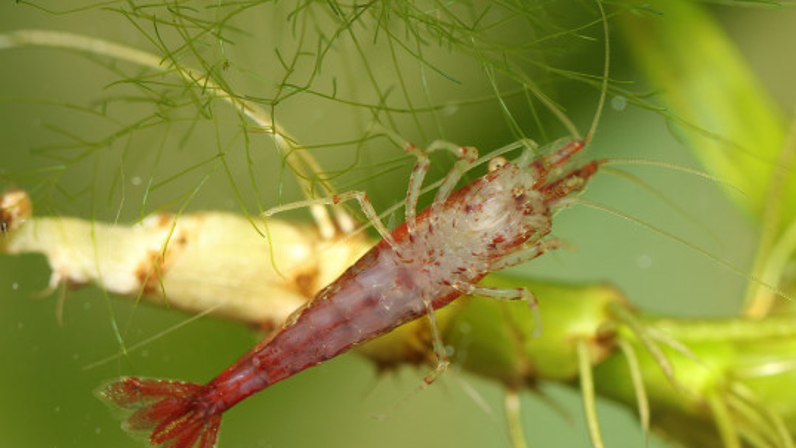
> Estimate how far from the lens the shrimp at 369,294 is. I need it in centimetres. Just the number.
5.6
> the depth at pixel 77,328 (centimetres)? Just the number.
6.1
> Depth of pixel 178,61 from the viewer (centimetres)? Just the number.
5.7
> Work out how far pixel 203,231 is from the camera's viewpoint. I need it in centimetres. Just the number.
5.6
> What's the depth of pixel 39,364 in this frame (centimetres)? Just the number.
6.0
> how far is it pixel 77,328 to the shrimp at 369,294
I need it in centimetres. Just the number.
1.5
